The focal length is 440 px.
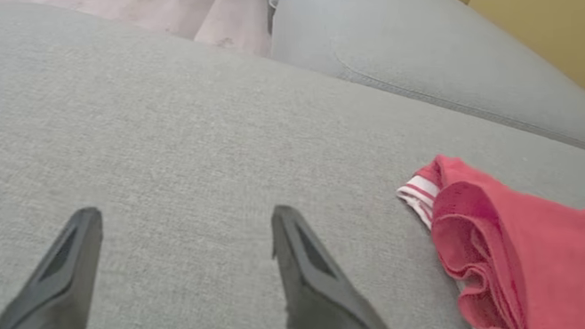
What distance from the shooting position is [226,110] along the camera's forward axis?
330 millimetres

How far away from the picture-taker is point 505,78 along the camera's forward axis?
78.1 cm

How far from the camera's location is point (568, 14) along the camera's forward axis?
1172 millimetres

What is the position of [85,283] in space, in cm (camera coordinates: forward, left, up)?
(8.0, 4.1, -2.4)

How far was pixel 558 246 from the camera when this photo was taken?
10.12 inches

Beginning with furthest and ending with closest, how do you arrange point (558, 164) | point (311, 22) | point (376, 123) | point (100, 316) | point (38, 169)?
1. point (311, 22)
2. point (558, 164)
3. point (376, 123)
4. point (38, 169)
5. point (100, 316)

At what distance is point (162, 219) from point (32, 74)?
17.4cm

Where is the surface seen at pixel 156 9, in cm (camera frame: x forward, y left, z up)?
(169.6, 54.0, 62.7)

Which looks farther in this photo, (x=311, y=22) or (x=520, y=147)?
(x=311, y=22)

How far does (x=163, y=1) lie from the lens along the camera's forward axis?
1.80 meters

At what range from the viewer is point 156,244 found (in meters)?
0.20

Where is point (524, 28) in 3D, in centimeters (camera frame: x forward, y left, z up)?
(132.1, -59.5, 35.8)

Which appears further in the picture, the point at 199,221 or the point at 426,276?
the point at 426,276

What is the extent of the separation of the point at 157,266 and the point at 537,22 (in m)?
1.33

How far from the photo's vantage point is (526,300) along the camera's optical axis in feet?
0.71

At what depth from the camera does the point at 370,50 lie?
28.94 inches

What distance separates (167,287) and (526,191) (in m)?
0.29

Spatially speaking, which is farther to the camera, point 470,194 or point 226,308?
point 470,194

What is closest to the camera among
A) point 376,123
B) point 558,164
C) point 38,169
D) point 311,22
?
point 38,169

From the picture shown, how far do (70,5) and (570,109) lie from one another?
4.765 ft

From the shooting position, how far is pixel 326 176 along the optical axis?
29.7 cm

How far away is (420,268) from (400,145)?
5.27 inches

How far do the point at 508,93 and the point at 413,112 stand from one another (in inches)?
14.42
